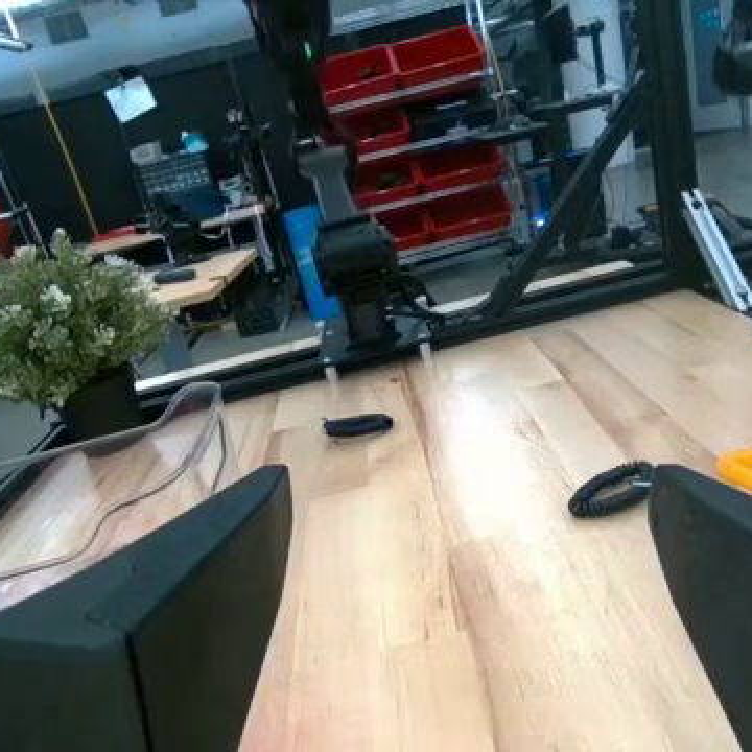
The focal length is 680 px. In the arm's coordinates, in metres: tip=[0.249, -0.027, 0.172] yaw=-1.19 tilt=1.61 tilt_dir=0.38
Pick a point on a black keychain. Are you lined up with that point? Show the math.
Black keychain: pixel (613, 489)
Where the gripper would land if it went straight down: below the image
Error right in the image ~ 0.081 m
Error up in the image ~ 0.291 m
Image right, in the arm's axes = (cos(yaw), sin(yaw)) = (cos(-1.19), sin(-1.19)) = (0.372, -0.928)
Image up, in the arm's axes = (-sin(yaw), cos(yaw)) = (0.928, 0.372)
Move = error right * image right + error up * image up = 0.081 * (0.372, -0.928) + 0.291 * (0.928, 0.372) = (0.300, 0.033) m
Goal = tip + move = (0.249, -0.027) + (0.300, 0.033) = (0.549, 0.006) m
Distance to move = sqrt(0.300**2 + 0.033**2) = 0.302 m
Lined up (within 0.02 m)? 0.302 >= 0.02, so no
